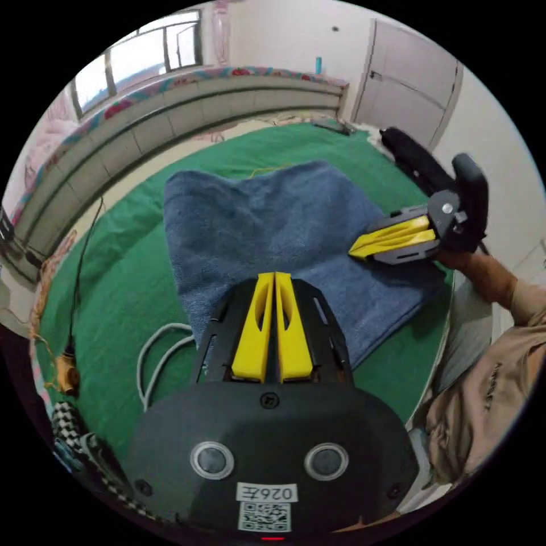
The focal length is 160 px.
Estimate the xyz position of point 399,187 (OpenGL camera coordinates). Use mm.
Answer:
(362, 259, -336)

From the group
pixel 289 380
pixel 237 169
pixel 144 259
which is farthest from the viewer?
pixel 237 169

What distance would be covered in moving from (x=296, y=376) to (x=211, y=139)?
2.113ft

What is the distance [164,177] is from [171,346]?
1.178 feet

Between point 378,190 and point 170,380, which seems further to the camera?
point 378,190

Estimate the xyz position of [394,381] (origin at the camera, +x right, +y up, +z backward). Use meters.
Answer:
(0.155, -0.136, -0.145)

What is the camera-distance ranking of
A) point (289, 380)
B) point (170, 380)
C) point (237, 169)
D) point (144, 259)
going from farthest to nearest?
point (237, 169) → point (144, 259) → point (170, 380) → point (289, 380)

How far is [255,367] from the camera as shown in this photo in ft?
0.207

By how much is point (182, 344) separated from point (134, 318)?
0.085 meters

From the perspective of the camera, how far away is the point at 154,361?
5.62 inches

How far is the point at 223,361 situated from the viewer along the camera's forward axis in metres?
0.064

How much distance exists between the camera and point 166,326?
0.522ft

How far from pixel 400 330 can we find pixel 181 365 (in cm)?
27.9

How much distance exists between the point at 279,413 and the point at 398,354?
20.8 cm

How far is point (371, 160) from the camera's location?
381mm

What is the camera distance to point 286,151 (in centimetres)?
34.0

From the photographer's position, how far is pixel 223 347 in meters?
0.070

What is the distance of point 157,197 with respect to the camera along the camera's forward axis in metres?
0.249

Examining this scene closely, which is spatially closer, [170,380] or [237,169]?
[170,380]

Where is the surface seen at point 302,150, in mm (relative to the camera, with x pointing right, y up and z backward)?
(76, 344, -351)

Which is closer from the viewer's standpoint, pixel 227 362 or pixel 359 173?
pixel 227 362

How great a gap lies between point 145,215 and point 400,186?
0.646 meters

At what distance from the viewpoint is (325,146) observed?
14.97 inches
